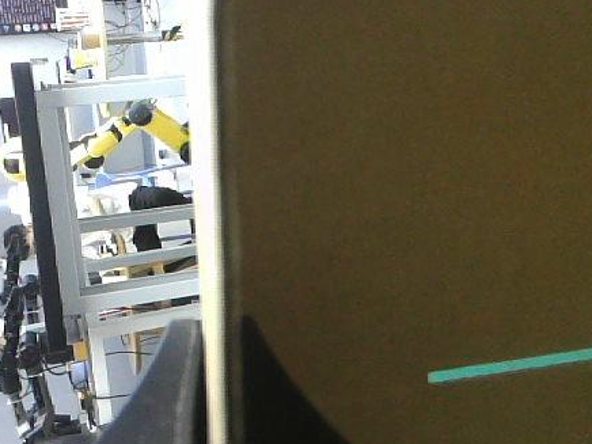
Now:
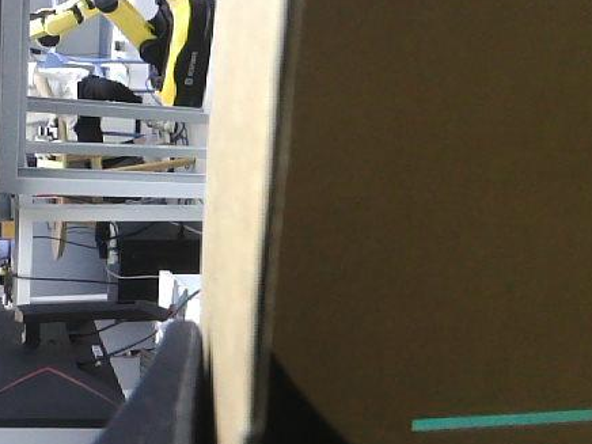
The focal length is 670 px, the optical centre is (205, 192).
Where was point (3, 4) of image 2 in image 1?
[42, 139]
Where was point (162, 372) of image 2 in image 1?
on the gripper
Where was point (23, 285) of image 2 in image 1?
[104, 406]
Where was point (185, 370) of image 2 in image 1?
on the gripper
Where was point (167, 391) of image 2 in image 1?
on the gripper
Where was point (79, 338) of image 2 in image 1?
out of view
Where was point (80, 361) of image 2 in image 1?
out of view
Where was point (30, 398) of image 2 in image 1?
out of view
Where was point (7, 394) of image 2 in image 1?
out of view
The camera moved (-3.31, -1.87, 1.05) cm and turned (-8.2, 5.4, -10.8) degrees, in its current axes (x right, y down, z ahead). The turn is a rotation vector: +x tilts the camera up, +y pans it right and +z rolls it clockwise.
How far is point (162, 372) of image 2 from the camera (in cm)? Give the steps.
Same point in image 1: it moves with the camera, so can't triangulate
Estimated depth: about 9.5 cm
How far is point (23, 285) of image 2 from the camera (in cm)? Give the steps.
Same point in image 1: (104, 406)
Lens distortion: small
Without the rotation = (104, 406) rotated by (8.2, -5.4, 10.8) degrees = (14, 280)
Shift in x = 14 - 23 = -9 px, too small to triangulate
Estimated depth: about 224.3 cm
